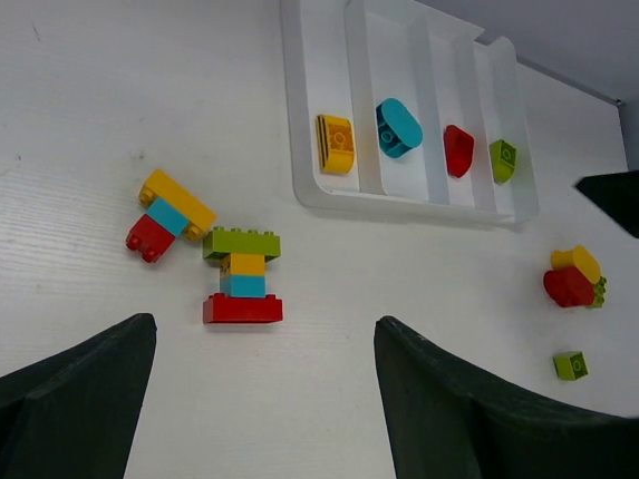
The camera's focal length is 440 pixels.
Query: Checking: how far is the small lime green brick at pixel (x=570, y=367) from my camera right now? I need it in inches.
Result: 21.8
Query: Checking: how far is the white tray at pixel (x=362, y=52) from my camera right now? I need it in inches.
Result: 19.4
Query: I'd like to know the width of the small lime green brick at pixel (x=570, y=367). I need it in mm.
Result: 36
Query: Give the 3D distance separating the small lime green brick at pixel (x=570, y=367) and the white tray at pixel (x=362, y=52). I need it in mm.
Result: 468
